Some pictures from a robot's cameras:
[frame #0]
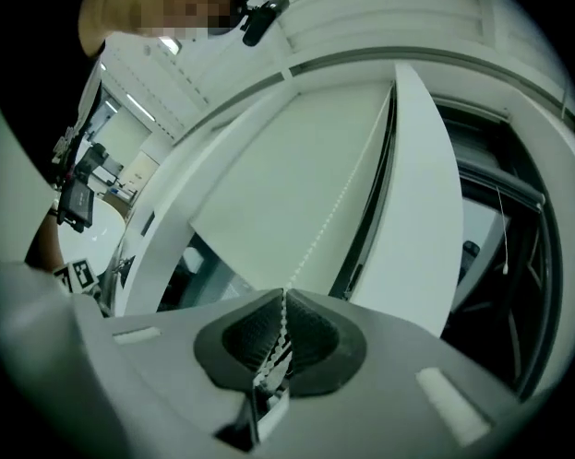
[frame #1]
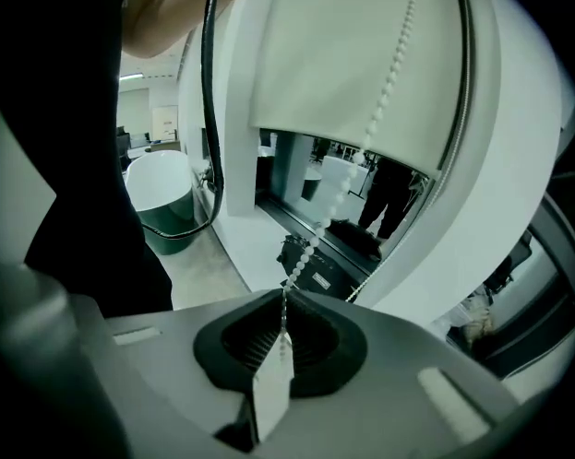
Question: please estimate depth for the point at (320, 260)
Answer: ~18.5 in

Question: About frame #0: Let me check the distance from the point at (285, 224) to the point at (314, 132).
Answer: ~17.5 in

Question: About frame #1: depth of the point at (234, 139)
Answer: ~21.3 in

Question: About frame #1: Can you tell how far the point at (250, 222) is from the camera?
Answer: ~30.6 in

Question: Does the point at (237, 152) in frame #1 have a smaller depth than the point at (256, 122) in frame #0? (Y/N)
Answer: Y

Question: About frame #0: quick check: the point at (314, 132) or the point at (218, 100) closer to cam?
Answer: the point at (314, 132)

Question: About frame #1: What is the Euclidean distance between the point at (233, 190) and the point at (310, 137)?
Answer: ~22.9 in

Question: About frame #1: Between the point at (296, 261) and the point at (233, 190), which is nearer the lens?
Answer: the point at (296, 261)

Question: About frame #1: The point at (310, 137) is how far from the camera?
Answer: ~30.6 in

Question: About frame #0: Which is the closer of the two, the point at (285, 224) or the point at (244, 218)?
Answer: the point at (285, 224)

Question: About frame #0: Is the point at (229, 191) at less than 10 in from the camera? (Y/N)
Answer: N

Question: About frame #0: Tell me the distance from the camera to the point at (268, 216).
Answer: ~16.3 in

